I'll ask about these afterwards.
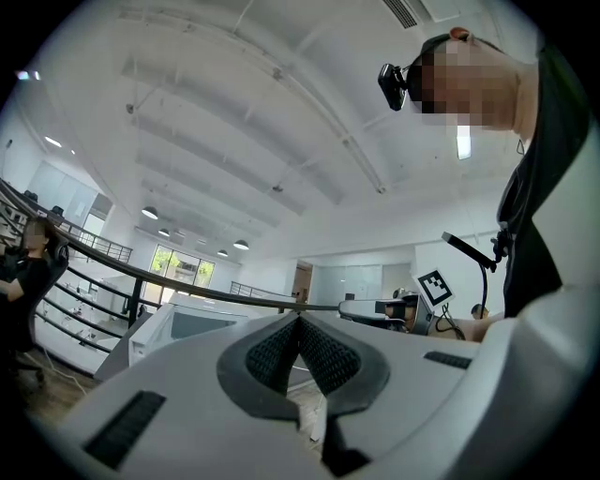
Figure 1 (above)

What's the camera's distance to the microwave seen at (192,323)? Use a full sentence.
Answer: The distance from the camera to the microwave seen at (192,323) is 0.61 meters.
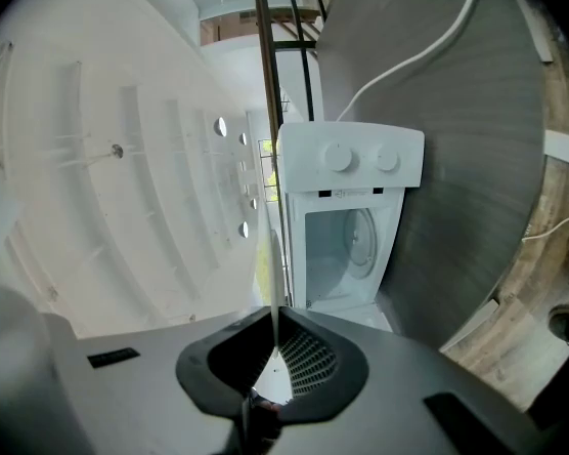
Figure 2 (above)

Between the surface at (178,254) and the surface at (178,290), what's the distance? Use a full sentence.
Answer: The surface at (178,254) and the surface at (178,290) are 0.92 meters apart.
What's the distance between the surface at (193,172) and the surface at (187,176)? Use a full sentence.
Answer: The distance from the surface at (193,172) to the surface at (187,176) is 0.33 meters.
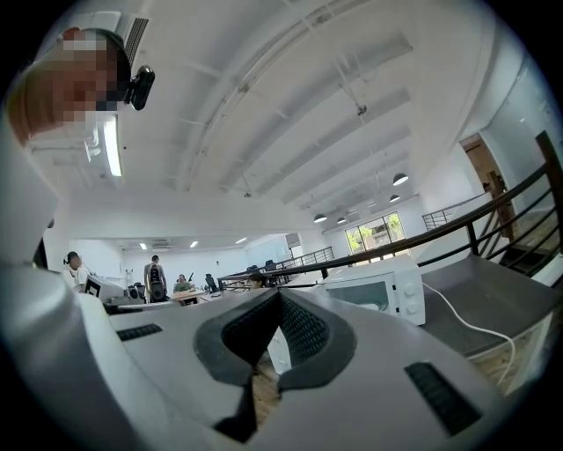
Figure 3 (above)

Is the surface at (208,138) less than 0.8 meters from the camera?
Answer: no
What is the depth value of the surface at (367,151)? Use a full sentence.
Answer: Relative to the camera, the surface at (367,151) sits at a depth of 3.64 meters.
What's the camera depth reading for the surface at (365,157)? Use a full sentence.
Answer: Seen from the camera, the surface at (365,157) lies at a depth of 3.71 meters.
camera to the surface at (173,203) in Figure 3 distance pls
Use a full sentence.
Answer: Along the camera's viewing axis, the surface at (173,203) in Figure 3 is 3.14 meters out.
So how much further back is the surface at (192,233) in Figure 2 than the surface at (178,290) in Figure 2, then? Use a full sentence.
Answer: The range offset of the surface at (192,233) in Figure 2 beyond the surface at (178,290) in Figure 2 is 1.03 meters.
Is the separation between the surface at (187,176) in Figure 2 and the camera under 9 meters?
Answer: yes
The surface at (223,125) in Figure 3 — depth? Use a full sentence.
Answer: The distance from the camera to the surface at (223,125) in Figure 3 is 1.89 meters.
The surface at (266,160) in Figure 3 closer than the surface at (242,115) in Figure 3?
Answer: no
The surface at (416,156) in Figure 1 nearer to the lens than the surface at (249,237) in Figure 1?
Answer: yes
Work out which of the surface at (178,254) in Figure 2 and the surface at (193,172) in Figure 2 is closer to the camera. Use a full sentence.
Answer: In the depth comparison of the surface at (178,254) in Figure 2 and the surface at (193,172) in Figure 2, the closer one is the surface at (178,254) in Figure 2.
